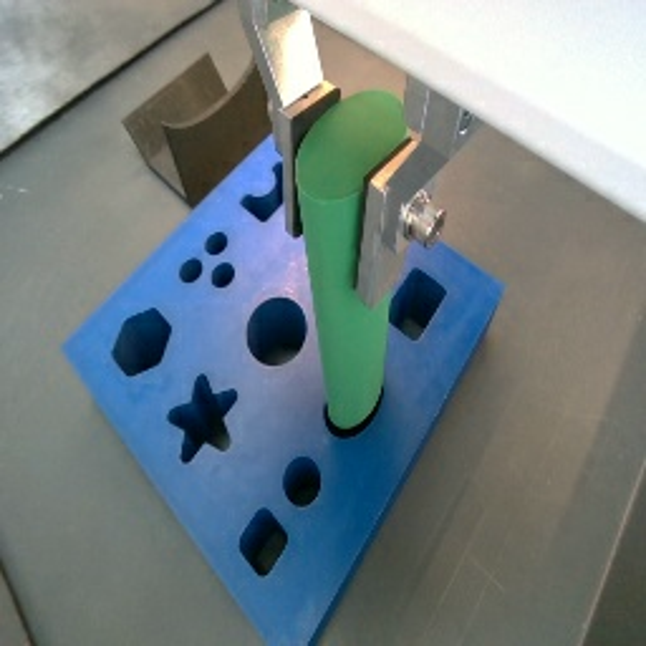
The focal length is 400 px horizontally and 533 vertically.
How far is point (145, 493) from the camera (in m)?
0.290
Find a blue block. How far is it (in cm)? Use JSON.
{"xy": [223, 412], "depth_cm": 27.8}
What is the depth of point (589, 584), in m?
0.248
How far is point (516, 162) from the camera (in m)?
0.408
